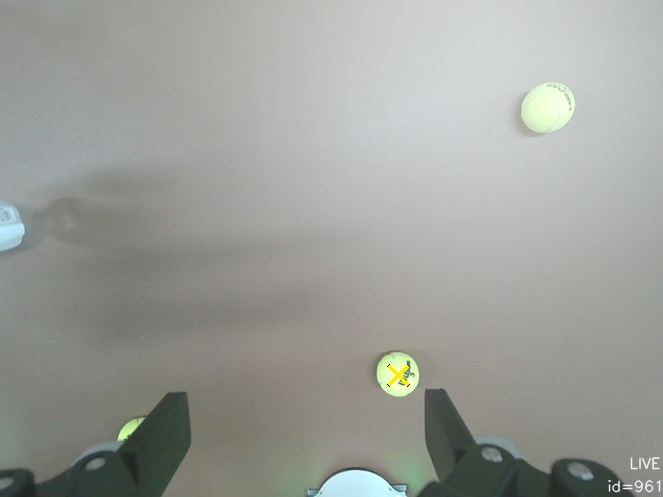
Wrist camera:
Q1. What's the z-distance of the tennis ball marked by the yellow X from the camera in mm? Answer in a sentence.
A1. The camera sees the tennis ball marked by the yellow X at a depth of 630 mm.

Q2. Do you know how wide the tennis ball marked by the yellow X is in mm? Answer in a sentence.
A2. The width across the tennis ball marked by the yellow X works out to 70 mm.

